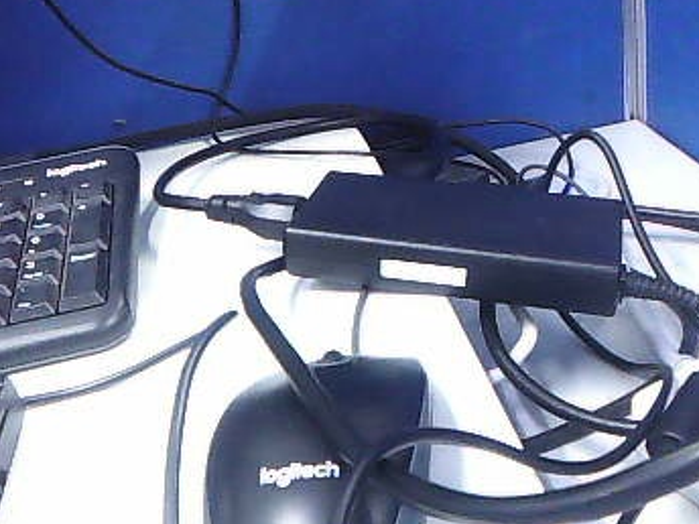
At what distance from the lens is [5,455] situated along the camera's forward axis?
291mm

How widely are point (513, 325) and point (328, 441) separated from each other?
15.5cm

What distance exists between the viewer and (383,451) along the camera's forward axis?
22.5 cm

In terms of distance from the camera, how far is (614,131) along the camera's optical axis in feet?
2.061

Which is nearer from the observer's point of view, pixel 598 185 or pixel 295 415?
pixel 295 415

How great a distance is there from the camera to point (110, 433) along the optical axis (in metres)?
0.307

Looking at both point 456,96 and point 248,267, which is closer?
point 248,267

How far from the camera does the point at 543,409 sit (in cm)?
35.3

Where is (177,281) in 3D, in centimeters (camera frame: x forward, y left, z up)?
(39.6, 7.3, -0.8)

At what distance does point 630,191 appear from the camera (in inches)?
21.54

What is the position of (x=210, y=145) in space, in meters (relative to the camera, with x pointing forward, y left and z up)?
(0.560, 0.084, 0.071)

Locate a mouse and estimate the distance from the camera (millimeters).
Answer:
(311,478), 230 millimeters

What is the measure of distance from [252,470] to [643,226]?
0.310 meters

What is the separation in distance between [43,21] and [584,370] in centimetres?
37.7

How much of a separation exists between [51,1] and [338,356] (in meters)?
0.358

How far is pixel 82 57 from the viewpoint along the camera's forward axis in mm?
569

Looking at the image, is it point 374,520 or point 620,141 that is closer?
point 374,520

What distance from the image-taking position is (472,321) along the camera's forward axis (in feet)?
1.204
